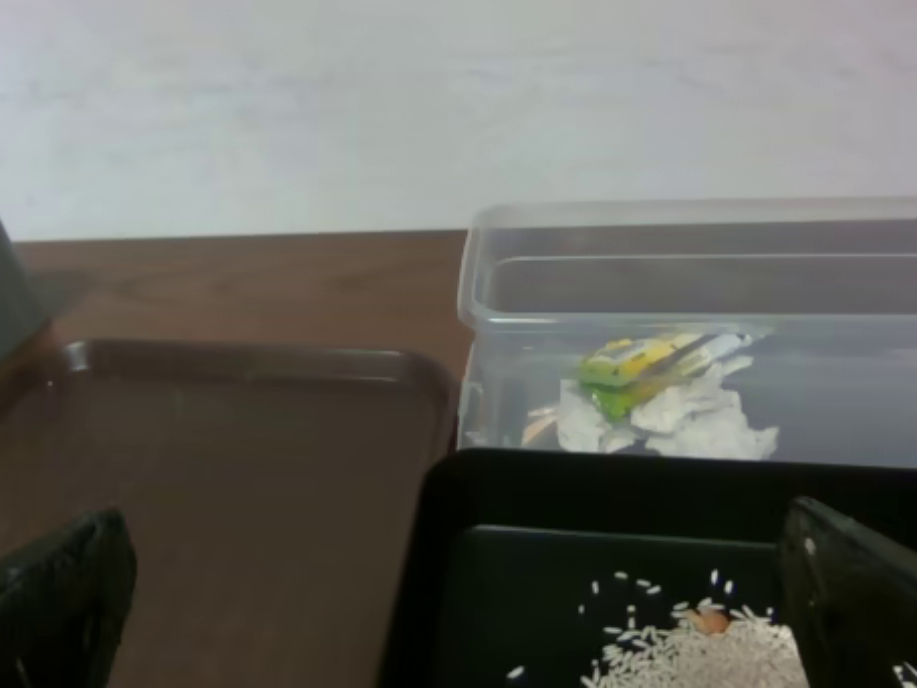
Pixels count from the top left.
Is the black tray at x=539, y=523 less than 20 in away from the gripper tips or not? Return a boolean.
True
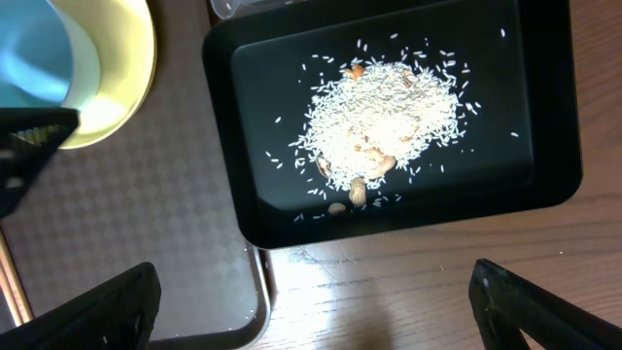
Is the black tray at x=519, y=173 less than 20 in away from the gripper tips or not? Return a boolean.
True
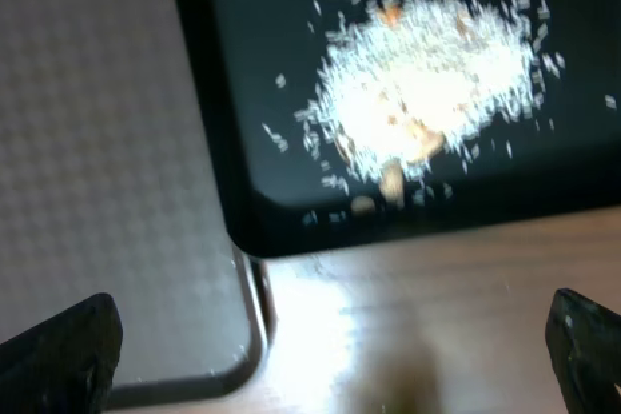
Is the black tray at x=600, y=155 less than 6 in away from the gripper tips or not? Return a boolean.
False
